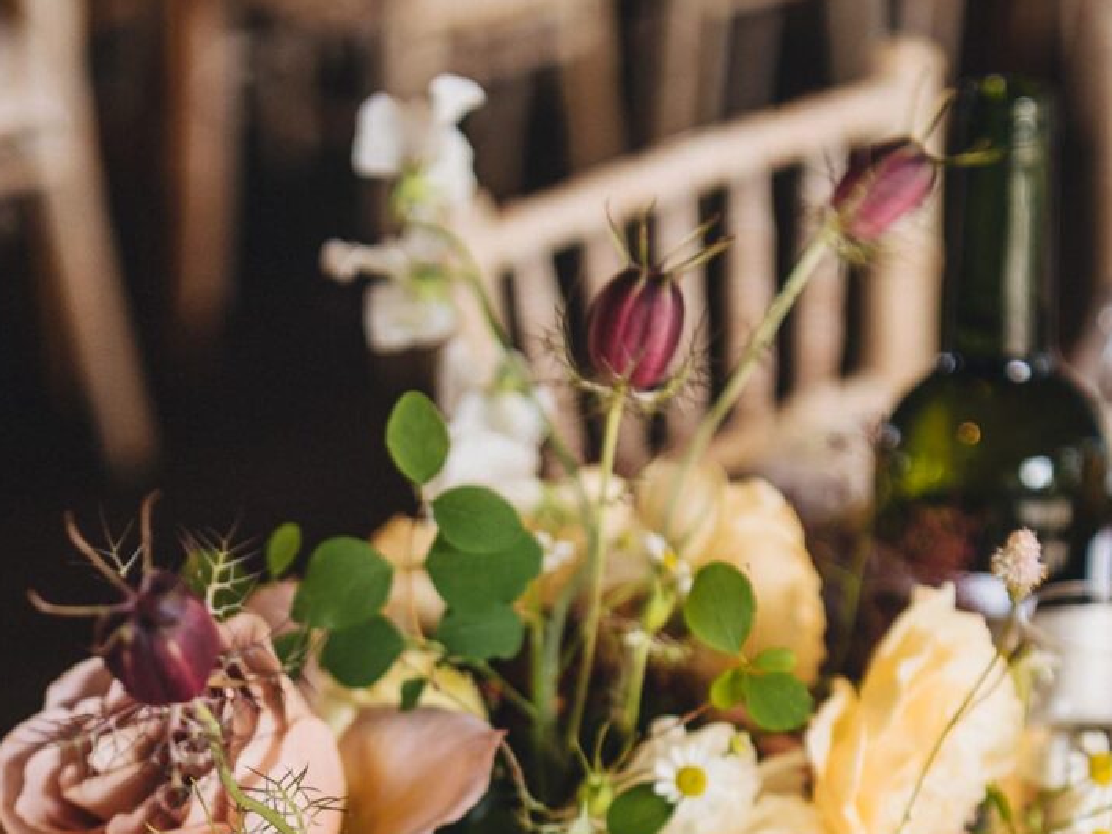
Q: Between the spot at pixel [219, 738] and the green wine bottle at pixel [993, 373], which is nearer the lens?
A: I'd say the spot at pixel [219, 738].
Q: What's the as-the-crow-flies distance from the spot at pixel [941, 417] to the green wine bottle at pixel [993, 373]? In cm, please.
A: Close to 2.2cm.
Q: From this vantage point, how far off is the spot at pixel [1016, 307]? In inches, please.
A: It's 51.1in away.
